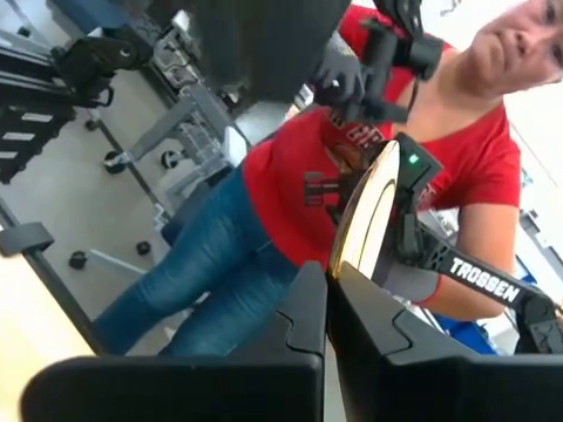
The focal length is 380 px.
farther item, point (x=489, y=55) vs point (x=12, y=16): point (x=12, y=16)
farther of point (x=104, y=297) and point (x=343, y=236): point (x=104, y=297)
point (x=94, y=352) z distance from camera: 0.37 meters
distance camera to point (x=554, y=117): 2.80 meters
point (x=62, y=197) camera range: 1.61 meters
point (x=104, y=297) ↔ point (x=12, y=16) distance: 1.71 meters
